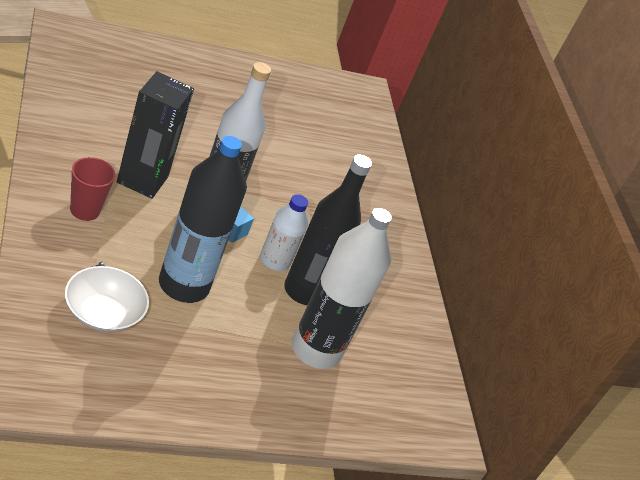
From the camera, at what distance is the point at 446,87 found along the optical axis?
2223 mm

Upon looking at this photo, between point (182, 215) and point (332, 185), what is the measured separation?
502 mm

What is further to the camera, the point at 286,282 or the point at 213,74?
the point at 213,74

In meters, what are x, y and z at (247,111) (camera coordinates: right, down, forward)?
(-0.122, -0.215, 1.768)

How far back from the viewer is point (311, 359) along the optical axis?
1704 millimetres

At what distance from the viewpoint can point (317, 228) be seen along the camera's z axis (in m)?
1.71

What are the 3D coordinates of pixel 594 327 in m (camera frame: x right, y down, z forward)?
(0.406, 0.129, 1.558)

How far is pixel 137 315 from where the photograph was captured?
1.65m

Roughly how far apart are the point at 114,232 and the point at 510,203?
693 millimetres

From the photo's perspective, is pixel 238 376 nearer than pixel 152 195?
Yes

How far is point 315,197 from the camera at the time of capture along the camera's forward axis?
2.02 meters

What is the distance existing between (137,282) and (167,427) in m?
0.25

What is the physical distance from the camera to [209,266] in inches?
66.10

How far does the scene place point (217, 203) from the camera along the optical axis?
1.58 meters

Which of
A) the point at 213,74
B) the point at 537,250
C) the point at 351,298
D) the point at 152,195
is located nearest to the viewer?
the point at 351,298

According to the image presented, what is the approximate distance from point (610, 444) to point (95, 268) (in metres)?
1.77

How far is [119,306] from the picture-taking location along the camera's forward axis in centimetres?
167.2
